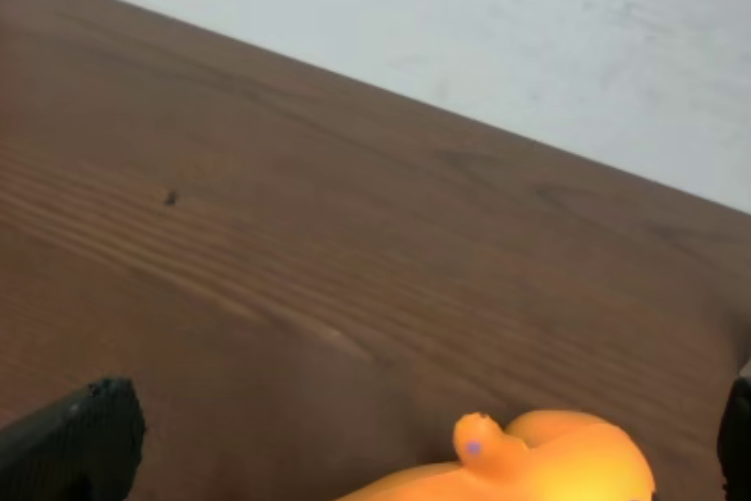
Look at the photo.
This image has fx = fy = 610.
- For the toy, give the up-or-down offset from the gripper's boresight in the wrist image. Give it in inches.
- Down 4.2 inches
- Is the tool tip left of the toy?
- Yes
- What's the remaining forward stroke to the toy (inches)?
- 3.0 inches
